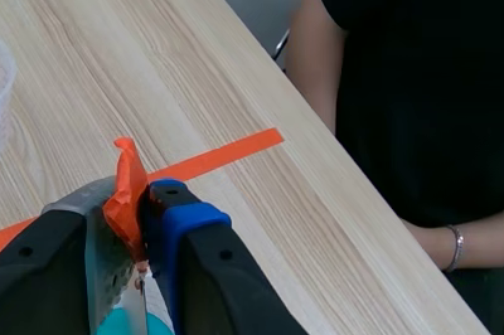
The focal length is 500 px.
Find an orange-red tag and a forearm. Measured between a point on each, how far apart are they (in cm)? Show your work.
Orange-red tag: at (120, 208), depth: about 11.1 cm
Forearm: at (315, 43), depth: about 70.1 cm
Offset in the image plane: about 28.7 cm
Depth offset = 70.1 - 11.1 = 59.0 cm
Straight-line distance = sqrt(offset in the image plane^2 + depth offset^2) = sqrt(28.7^2 + 59.0^2) = 65.6 cm
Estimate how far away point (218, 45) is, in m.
0.579
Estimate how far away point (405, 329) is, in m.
0.457
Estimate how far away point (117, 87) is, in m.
0.505
